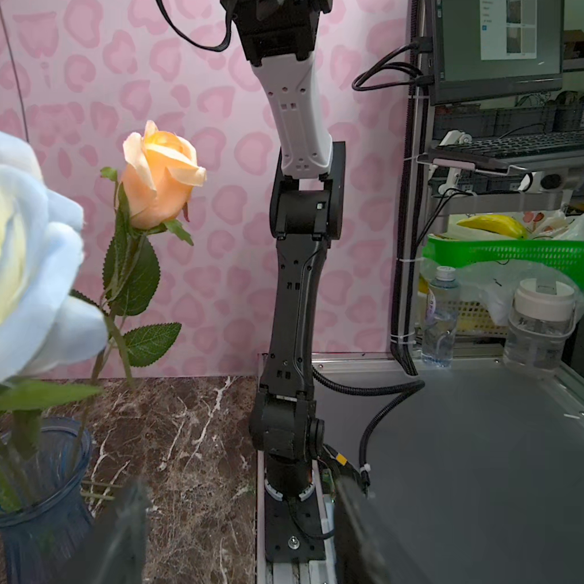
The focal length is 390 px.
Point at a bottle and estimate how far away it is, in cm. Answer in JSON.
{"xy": [440, 322], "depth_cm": 73.3}
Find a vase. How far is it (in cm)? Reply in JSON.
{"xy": [46, 530], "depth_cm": 30.4}
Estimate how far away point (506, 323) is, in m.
0.74
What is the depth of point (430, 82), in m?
0.47
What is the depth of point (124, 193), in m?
0.23
